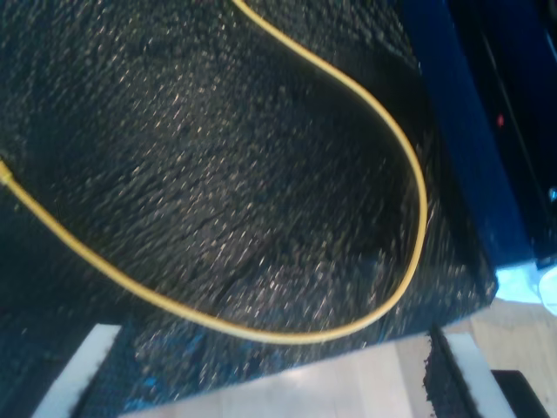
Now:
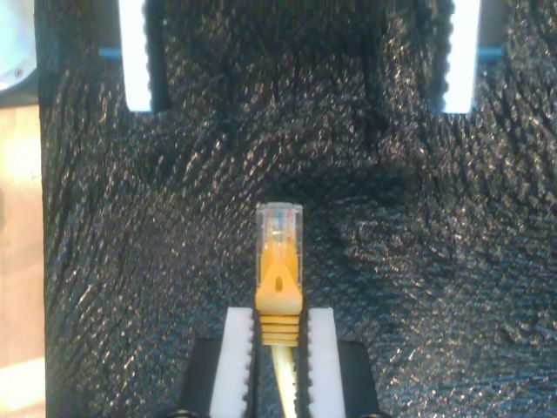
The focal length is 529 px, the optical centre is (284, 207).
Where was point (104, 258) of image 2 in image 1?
out of view
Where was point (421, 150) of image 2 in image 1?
out of view
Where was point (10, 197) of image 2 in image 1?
out of view
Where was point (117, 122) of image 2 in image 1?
out of view
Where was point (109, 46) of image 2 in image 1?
out of view
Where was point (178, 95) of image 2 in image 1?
out of view
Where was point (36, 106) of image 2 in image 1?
out of view
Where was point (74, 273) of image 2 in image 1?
out of view
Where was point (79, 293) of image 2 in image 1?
out of view
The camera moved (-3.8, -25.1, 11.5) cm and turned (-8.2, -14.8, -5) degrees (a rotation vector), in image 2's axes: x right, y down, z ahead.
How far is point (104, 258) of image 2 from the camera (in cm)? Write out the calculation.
Same point in image 1: out of view, so can't triangulate
Depth ≈ 41.7 cm
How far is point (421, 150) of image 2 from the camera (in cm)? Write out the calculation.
Same point in image 1: out of view, so can't triangulate
Depth ≈ 39.0 cm
